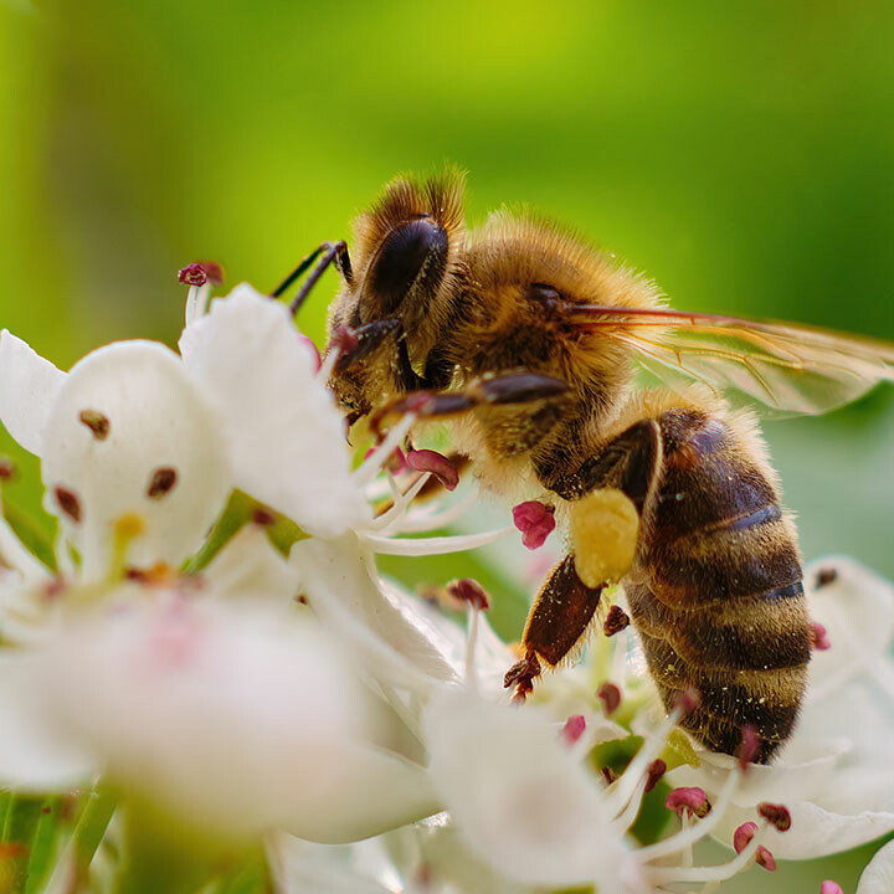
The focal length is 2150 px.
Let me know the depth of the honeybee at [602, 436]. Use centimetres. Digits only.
5.0
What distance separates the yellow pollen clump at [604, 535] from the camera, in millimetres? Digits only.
48
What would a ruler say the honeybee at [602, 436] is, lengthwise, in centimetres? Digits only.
1.5
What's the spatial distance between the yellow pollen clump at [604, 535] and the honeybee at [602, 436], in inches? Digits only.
0.1
